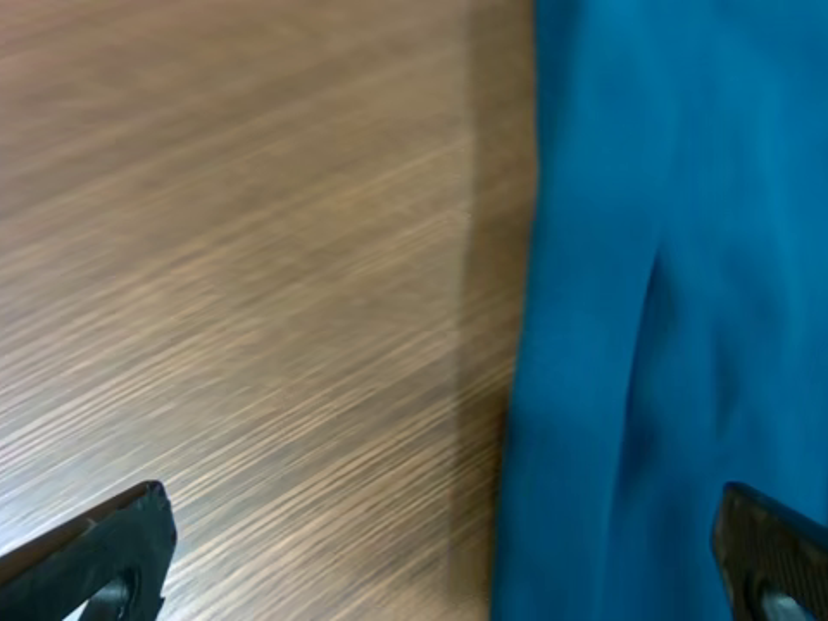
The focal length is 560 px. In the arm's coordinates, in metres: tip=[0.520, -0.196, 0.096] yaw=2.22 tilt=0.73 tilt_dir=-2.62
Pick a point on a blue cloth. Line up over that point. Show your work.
Blue cloth: pixel (759, 344)
Going straight down, the gripper lands at: (409, 486)
Gap right in the picture ≈ 0.140 m
Gap up in the picture ≈ 0.056 m
Picture right, in the arm's axes = (cos(yaw), sin(yaw)) = (cos(2.22), sin(2.22)) = (-0.605, 0.797)
Picture up, in the arm's axes = (-sin(yaw), cos(yaw)) = (-0.797, -0.605)
Move = gap right * picture right + gap up * picture up = 0.140 * (-0.605, 0.797) + 0.056 * (-0.797, -0.605) = (-0.129, 0.078) m
Target = tip + move = (0.520, -0.196) + (-0.129, 0.078) = (0.391, -0.118) m
Distance to move = sqrt((-0.129)^2 + 0.078^2) = 0.151 m
Already lined up (within 0.02 m)? 0.151 >= 0.02, so no
